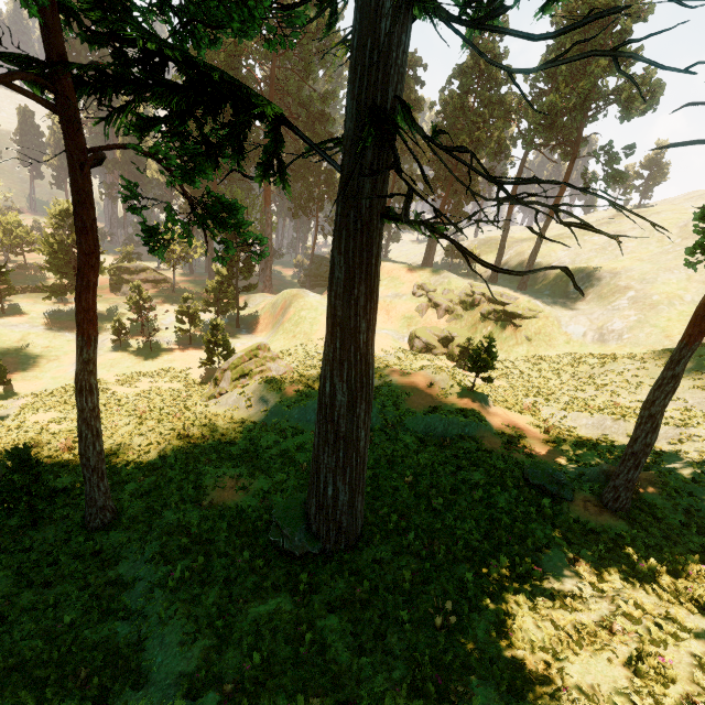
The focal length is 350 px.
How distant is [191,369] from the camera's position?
35.6 m

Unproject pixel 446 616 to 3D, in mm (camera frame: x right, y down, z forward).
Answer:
(2265, 6344, 8477)

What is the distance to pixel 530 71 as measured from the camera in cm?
717

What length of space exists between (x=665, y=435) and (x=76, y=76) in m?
25.4

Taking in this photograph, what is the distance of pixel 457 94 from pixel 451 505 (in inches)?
1929

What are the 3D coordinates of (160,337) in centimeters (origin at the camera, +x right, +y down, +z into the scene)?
(-2275, -176, 4172)

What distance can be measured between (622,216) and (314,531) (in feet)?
247

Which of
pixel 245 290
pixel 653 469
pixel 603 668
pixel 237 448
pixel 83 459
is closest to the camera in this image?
pixel 603 668

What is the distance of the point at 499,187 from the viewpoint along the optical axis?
6.78 metres

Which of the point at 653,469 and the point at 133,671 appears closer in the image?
the point at 133,671

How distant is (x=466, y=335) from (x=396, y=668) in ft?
115

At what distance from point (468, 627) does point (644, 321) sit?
37.5 metres

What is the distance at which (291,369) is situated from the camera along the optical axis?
1139 inches

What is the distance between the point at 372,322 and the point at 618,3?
45817 millimetres

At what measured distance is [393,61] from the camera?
758 cm

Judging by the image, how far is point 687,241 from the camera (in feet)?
143

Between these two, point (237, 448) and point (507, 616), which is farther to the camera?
point (237, 448)

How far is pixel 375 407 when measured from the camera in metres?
19.6

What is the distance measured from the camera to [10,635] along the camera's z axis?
9.34 metres

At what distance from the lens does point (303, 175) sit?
189ft

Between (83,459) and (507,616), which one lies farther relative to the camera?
(83,459)

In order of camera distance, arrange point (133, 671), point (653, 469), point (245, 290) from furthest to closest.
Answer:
point (245, 290), point (653, 469), point (133, 671)

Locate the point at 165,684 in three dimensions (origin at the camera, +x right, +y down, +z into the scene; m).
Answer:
(-4.15, 7.39, 7.84)
